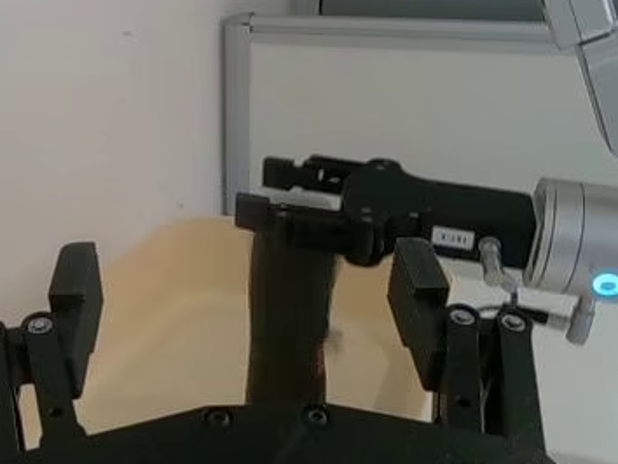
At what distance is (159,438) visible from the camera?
109 mm

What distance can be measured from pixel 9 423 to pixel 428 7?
3.253 ft

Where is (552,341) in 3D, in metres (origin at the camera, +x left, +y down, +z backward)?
(-0.208, 0.093, -0.617)

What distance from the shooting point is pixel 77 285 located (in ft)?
0.508

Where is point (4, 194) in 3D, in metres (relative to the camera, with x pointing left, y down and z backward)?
(0.231, -0.028, -0.501)

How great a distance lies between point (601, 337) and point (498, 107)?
27.8 cm

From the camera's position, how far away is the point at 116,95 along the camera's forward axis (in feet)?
2.058

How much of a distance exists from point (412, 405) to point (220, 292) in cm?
21.2

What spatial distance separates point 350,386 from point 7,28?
1.195ft

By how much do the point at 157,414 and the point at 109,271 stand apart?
115 mm

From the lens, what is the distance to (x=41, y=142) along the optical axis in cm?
53.3

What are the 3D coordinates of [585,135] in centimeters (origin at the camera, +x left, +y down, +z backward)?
(-29.5, -10.5, -76.5)

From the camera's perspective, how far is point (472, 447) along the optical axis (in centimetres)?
11.2

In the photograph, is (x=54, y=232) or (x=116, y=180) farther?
(x=116, y=180)

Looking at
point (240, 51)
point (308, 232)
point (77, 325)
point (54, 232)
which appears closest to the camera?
point (77, 325)

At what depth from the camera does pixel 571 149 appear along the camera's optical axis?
0.774 m

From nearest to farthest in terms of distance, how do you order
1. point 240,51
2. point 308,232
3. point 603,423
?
point 308,232 → point 603,423 → point 240,51

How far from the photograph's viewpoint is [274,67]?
32.77 inches

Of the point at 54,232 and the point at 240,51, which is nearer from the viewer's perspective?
the point at 54,232

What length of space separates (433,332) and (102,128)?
0.521 meters

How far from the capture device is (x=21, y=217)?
1.719 feet

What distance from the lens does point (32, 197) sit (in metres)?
0.534

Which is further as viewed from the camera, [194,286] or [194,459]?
[194,286]
